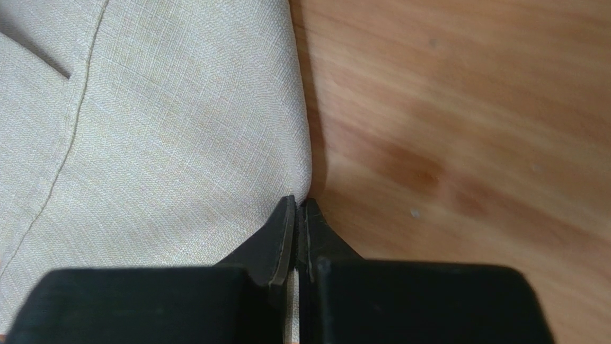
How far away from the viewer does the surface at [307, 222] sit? Maybe 4.5 inches.
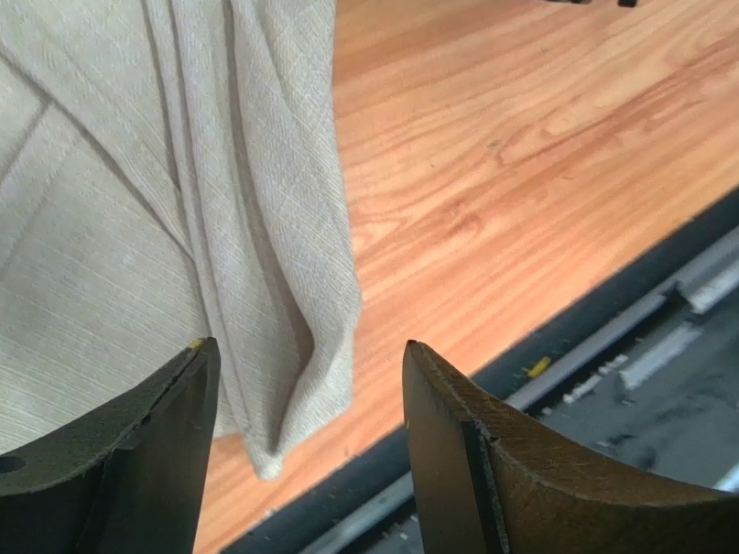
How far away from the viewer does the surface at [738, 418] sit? Maybe 13.5 inches.
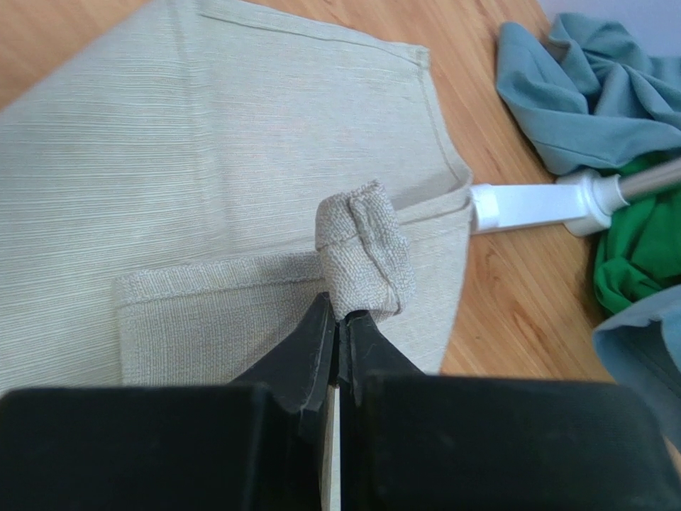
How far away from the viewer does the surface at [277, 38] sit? Maybe 9.6 inches.
